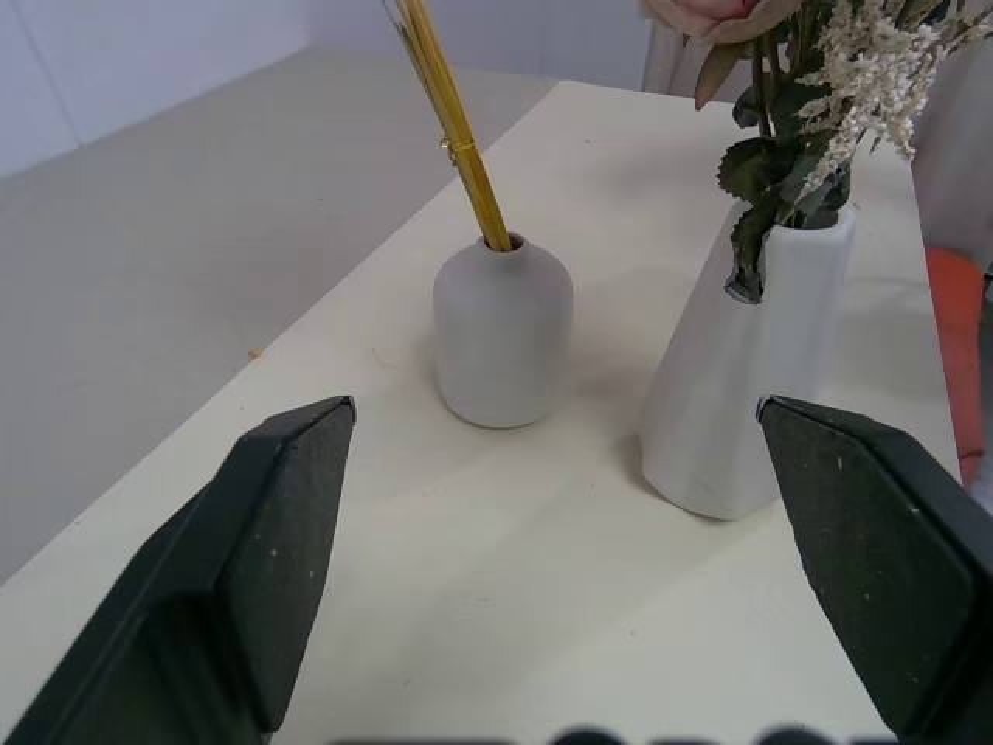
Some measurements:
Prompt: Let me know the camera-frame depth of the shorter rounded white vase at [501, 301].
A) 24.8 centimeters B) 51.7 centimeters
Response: A

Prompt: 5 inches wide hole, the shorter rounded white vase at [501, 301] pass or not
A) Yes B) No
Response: A

